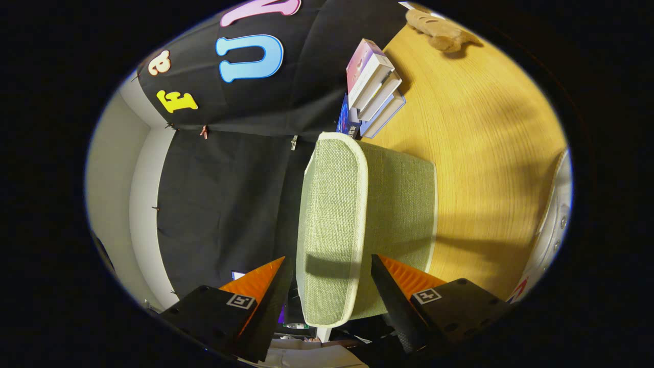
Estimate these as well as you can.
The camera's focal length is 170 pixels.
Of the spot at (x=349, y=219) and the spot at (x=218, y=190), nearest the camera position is the spot at (x=349, y=219).
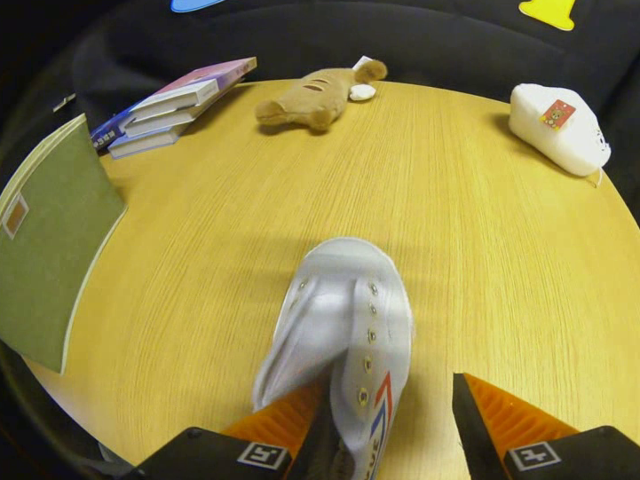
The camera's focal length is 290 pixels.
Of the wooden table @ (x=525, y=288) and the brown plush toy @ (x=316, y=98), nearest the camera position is the wooden table.
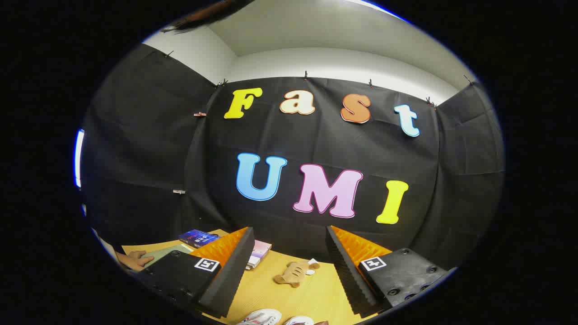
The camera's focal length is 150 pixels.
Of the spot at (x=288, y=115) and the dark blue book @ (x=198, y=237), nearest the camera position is the dark blue book @ (x=198, y=237).
